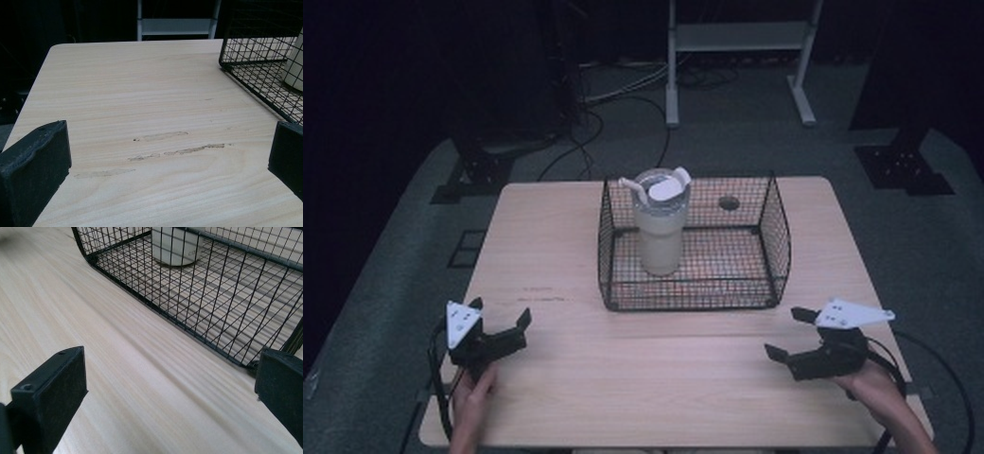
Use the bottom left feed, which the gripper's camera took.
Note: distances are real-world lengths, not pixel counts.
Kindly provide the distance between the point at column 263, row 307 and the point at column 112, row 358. Around 187 mm.
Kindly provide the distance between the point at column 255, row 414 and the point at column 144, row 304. Around 170 mm.
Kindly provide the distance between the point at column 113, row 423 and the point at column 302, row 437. Around 129 mm.
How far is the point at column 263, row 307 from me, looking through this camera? Around 245 mm.
